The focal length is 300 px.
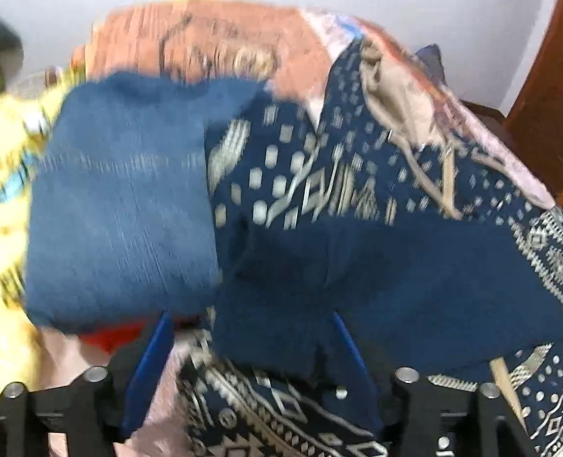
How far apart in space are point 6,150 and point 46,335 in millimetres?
220

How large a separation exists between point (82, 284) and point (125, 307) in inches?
1.12

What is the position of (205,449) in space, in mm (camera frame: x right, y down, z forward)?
(-45, 142, 151)

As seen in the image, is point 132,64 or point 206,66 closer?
point 132,64

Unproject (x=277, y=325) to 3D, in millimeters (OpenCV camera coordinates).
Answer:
(-2, 55, 165)

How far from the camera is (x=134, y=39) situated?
35.8 cm

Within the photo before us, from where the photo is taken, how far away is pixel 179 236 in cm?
17.5

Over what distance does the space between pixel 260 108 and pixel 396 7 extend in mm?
1487

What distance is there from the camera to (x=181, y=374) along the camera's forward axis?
0.612ft

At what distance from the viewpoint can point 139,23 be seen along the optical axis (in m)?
0.378

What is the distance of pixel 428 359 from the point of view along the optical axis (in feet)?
0.585

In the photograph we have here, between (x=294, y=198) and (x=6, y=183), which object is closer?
(x=294, y=198)

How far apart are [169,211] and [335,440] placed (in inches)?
7.10

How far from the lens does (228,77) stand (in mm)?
286

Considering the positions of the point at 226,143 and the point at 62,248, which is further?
the point at 226,143

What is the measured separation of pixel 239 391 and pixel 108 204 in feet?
0.492

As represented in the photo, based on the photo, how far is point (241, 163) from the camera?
0.647 feet

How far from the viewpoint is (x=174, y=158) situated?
9.22 inches

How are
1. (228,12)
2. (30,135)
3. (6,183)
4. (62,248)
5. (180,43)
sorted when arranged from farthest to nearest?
(228,12)
(180,43)
(30,135)
(6,183)
(62,248)

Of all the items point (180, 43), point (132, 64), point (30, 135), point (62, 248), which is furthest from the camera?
point (180, 43)

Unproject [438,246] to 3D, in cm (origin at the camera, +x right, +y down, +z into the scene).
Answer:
(13.8, 1.4, 24.0)

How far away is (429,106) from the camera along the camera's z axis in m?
0.332

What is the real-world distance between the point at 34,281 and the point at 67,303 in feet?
0.090
